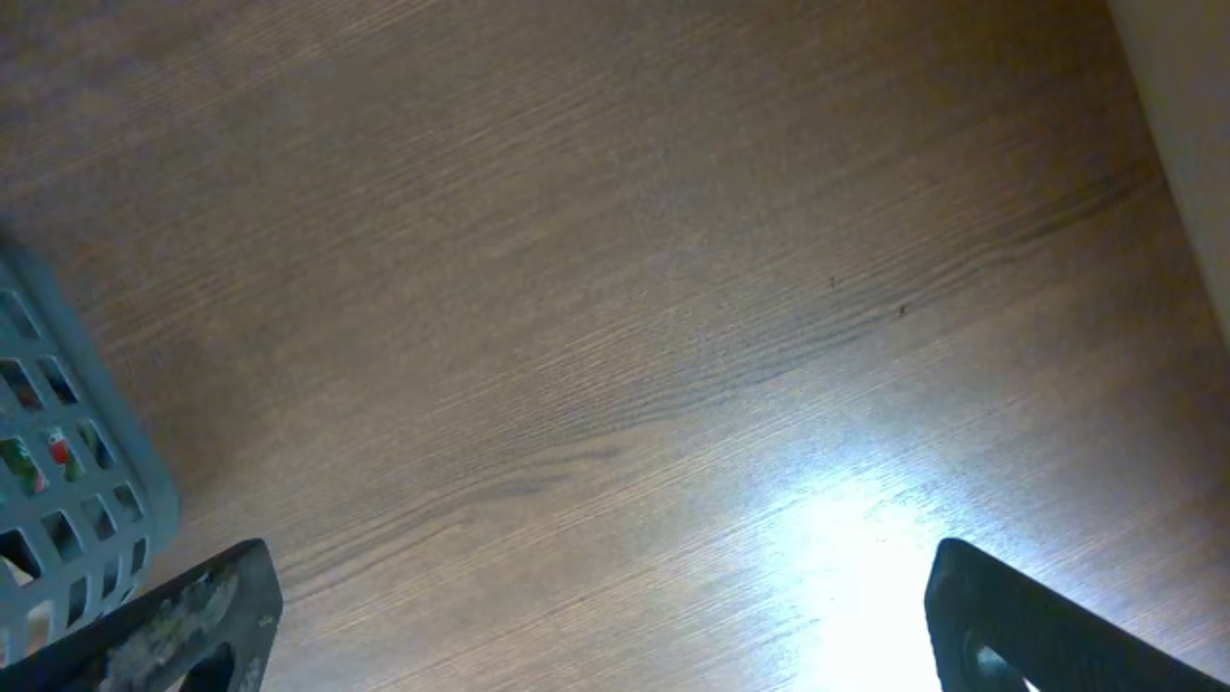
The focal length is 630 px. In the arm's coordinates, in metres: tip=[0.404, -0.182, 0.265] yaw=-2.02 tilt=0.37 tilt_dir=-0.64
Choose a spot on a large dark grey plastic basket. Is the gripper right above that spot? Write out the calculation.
Large dark grey plastic basket: at (91, 573)
Going straight down, the gripper lands at: (578, 374)
Offset right in the picture ≈ -0.214 m
Offset up in the picture ≈ -0.077 m
Picture right, in the arm's axes = (cos(yaw), sin(yaw)) = (cos(-2.02), sin(-2.02)) = (-0.434, -0.901)
Picture up, in the arm's axes = (-sin(yaw), cos(yaw)) = (0.901, -0.434)
Move = offset right × picture right + offset up × picture up = -0.214 × (-0.434, -0.901) + (-0.077) × (0.901, -0.434) = (0.023, 0.226) m
Target = tip + move = (0.404, -0.182) + (0.023, 0.226) = (0.427, 0.044) m
Distance to move = √(0.023² + 0.226²) = 0.227 m
Lined up (within 0.02 m)? 0.227 ≥ 0.02, so no
